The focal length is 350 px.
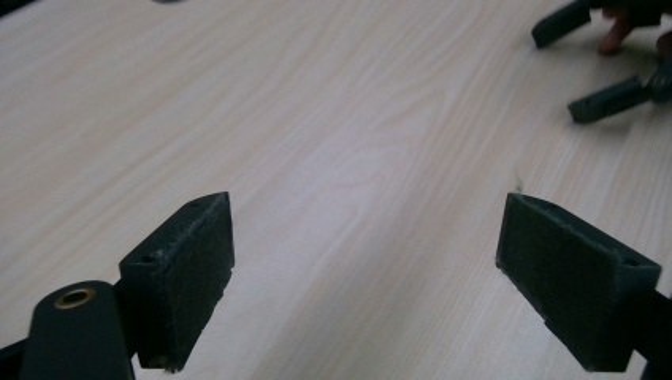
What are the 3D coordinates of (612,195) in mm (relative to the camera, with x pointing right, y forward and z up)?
(182, 224, -3)

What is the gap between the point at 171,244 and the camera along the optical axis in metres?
0.070

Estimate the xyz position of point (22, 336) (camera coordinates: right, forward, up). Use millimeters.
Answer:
(-164, 179, -77)

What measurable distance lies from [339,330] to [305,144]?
125mm

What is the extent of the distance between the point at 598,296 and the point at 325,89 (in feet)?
0.767

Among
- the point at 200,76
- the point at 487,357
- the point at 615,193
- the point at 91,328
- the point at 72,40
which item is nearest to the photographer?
the point at 91,328

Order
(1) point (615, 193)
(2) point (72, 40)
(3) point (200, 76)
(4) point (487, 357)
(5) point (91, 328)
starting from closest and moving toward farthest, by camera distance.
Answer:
(5) point (91, 328) < (4) point (487, 357) < (1) point (615, 193) < (3) point (200, 76) < (2) point (72, 40)

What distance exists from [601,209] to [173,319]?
25.3cm

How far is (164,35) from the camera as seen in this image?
0.303 m

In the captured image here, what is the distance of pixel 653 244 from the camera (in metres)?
0.207

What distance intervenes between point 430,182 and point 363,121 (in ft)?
0.222

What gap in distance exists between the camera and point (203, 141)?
0.244 metres

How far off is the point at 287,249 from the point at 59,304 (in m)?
0.146

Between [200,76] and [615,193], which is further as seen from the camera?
[200,76]

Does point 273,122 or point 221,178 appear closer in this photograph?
point 221,178

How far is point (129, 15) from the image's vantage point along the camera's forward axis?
0.317 metres

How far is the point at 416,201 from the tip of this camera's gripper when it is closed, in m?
0.115

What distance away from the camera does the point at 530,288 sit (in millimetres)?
87

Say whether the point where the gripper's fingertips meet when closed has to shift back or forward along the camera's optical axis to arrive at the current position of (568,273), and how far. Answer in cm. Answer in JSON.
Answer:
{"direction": "back", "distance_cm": 3.9}

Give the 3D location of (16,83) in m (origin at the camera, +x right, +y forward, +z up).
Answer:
(-0.255, 0.273, 0.086)

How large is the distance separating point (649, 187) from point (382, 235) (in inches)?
7.22

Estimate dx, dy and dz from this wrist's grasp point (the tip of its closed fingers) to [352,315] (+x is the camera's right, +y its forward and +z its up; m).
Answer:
(-0.001, 0.071, -0.060)

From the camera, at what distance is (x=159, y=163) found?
23.4 cm

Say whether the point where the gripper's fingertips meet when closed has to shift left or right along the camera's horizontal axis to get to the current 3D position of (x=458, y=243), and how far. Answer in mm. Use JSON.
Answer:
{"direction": "right", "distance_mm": 64}

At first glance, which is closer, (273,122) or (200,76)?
(273,122)

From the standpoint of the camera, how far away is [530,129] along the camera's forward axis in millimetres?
253

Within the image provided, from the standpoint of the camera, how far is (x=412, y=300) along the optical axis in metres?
0.189
